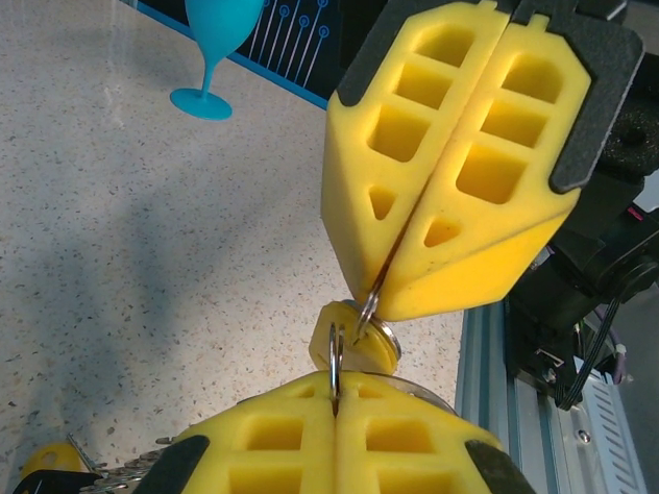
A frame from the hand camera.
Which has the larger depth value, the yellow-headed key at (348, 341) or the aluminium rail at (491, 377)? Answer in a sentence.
The aluminium rail is more distant.
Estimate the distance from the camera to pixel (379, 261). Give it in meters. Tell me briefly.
Looks like 0.070m.
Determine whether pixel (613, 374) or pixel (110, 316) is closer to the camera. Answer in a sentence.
Pixel (110, 316) sits closer.
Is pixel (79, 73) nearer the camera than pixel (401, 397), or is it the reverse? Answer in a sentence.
The nearer one is pixel (401, 397).
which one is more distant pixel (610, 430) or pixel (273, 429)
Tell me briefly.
Farther: pixel (610, 430)
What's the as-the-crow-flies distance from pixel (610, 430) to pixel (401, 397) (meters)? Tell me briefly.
Close to 0.374m.
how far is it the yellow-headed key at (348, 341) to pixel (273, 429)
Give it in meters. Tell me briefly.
About 0.030m.
